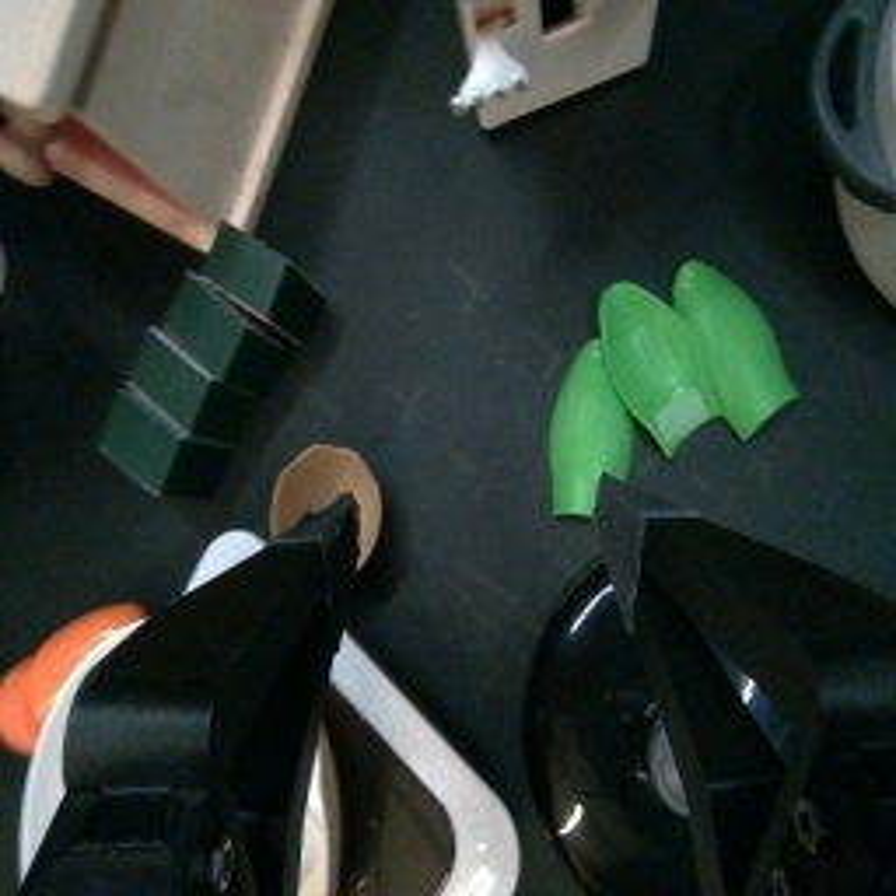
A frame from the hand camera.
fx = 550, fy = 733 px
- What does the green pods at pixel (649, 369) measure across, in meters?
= 0.032
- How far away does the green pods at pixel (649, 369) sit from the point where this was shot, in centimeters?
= 21.3
